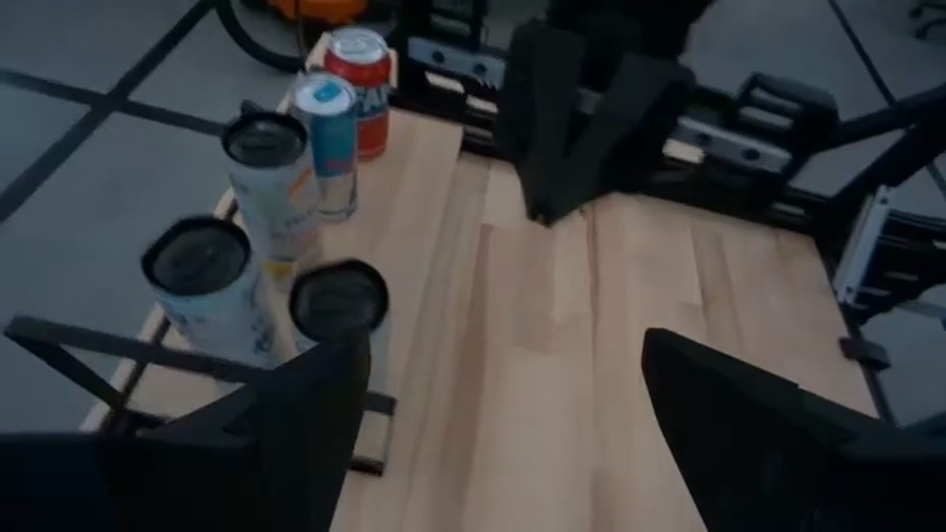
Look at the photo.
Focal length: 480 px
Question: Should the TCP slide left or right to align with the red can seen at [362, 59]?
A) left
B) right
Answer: A

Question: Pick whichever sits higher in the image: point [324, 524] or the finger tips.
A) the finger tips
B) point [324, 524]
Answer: A

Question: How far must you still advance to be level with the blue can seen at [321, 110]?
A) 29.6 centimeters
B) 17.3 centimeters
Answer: A

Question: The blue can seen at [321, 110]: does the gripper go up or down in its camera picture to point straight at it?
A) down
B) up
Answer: B

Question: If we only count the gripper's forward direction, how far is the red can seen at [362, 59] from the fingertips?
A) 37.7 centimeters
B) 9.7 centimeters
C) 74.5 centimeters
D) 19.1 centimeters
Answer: A

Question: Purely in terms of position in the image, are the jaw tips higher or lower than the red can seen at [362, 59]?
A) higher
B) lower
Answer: B

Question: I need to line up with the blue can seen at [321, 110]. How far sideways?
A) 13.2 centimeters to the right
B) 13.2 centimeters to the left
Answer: B

